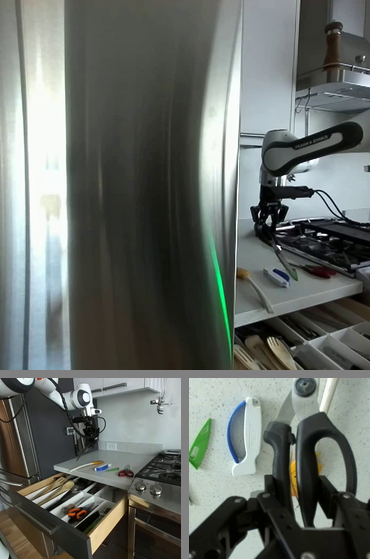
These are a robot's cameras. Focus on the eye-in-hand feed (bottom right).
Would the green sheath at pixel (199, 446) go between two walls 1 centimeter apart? Nope.
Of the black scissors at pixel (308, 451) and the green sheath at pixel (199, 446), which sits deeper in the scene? green sheath
